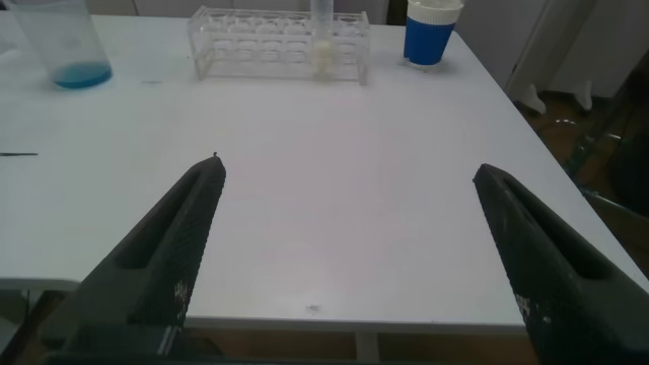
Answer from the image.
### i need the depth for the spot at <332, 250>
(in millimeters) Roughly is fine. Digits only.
267

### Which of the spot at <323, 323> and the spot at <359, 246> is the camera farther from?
spot at <359, 246>

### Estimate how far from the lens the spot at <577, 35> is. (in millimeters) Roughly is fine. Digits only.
1609

